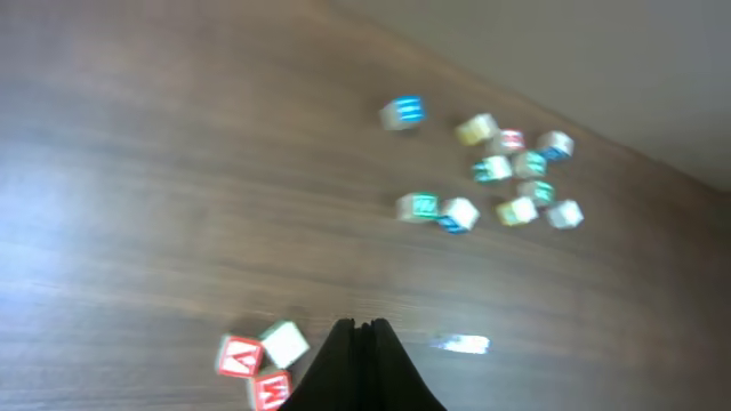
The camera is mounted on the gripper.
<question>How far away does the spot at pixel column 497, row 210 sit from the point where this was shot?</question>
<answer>0.516 meters, roughly.</answer>
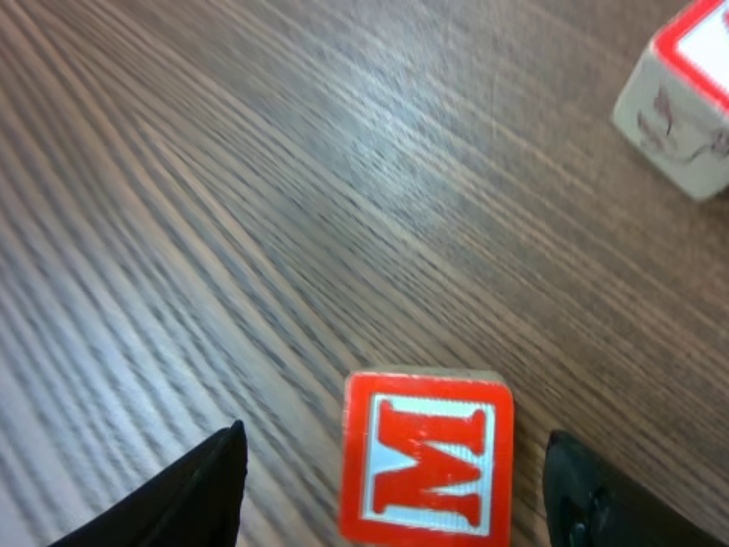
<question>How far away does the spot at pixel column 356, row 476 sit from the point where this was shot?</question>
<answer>0.090 meters, roughly.</answer>
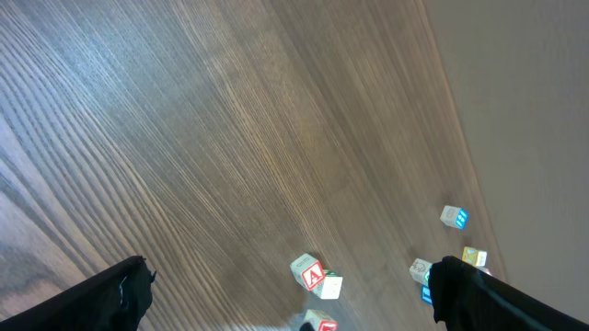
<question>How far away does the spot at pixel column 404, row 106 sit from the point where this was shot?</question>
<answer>0.479 meters, roughly.</answer>
